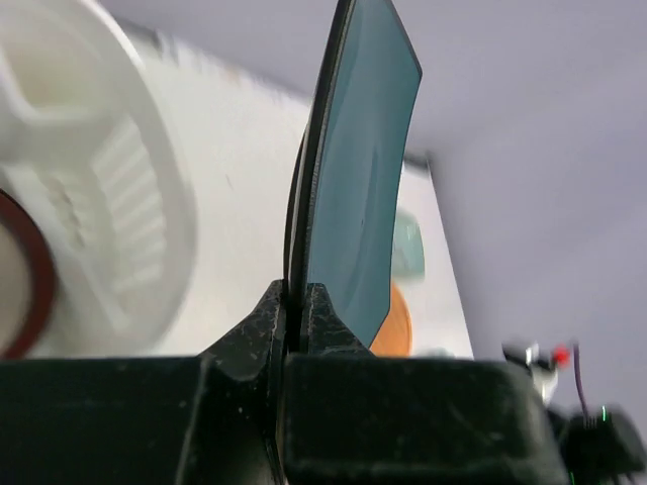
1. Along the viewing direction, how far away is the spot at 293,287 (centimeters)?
That's 12.2 centimeters.
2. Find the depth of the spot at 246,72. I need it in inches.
It's 25.3 inches away.
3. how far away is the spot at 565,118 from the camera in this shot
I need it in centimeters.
I'd estimate 85.5 centimeters.
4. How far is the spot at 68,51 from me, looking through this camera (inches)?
Around 13.2 inches.
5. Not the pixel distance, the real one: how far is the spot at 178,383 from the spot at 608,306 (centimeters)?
Just about 94.0 centimeters.
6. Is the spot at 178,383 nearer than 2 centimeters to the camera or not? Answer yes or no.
no
